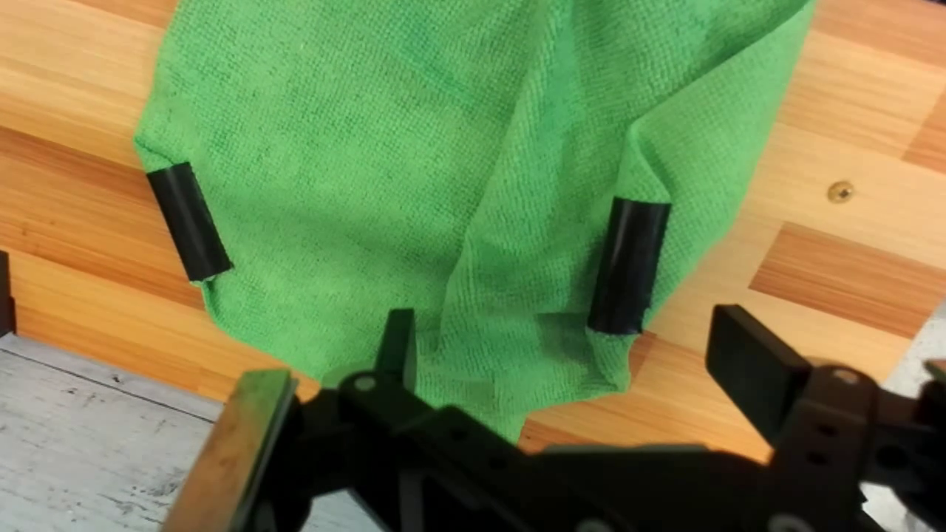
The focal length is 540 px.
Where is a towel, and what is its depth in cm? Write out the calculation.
Pixel: (332, 185)
Edges: (166, 221), (732, 221)
Size in the image = 732 − 166 = 566 px
Actual size ≈ 21.8 cm
Distance = focal length × actual size ÷ size in the image = 540 × 21.8 ÷ 566 = 20.8 cm
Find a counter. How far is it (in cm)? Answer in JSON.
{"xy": [851, 281], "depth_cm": 20.1}
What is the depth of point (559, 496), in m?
0.07
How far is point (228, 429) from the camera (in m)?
0.10
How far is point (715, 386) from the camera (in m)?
0.23
